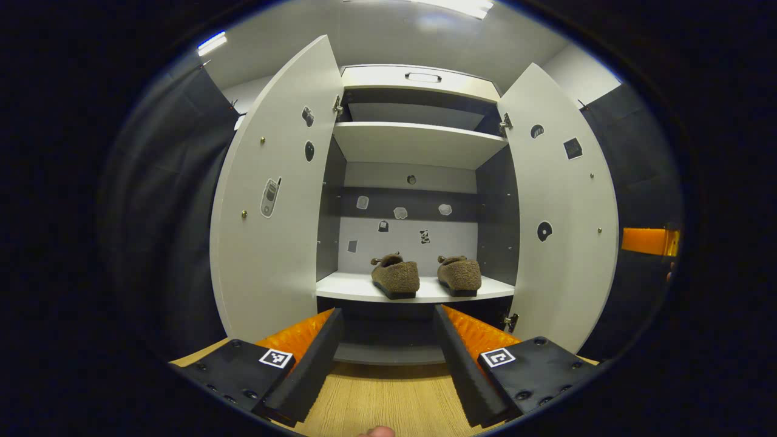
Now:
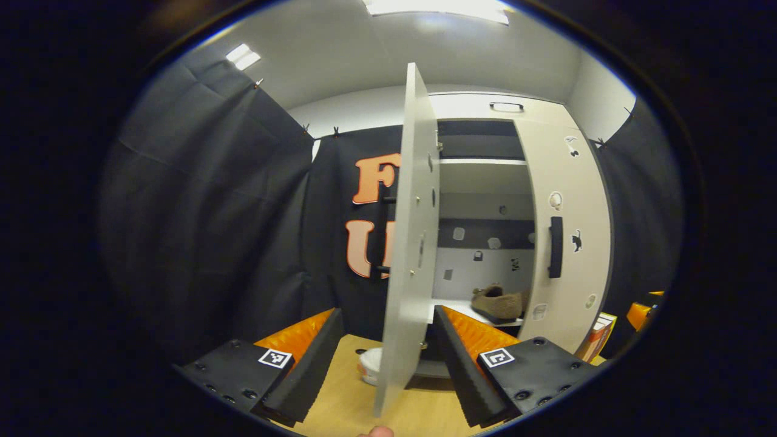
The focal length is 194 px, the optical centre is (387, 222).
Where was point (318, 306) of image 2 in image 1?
hidden
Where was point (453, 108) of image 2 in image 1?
[367, 77]
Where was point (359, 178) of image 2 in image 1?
hidden
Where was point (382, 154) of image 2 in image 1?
hidden
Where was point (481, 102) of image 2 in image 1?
[398, 72]
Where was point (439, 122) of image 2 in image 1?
[348, 89]
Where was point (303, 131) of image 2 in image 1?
[230, 106]
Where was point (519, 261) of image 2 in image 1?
[429, 233]
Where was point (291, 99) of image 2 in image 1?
[232, 76]
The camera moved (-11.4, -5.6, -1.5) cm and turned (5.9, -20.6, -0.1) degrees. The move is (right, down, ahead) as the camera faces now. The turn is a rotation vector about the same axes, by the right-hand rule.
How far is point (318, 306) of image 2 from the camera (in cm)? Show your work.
In image 1: hidden, so can't triangulate
Estimated depth: about 91.3 cm
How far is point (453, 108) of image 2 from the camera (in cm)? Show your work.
In image 1: (367, 77)
Lens distortion: too large to triangulate
Estimated depth: about 50.7 cm
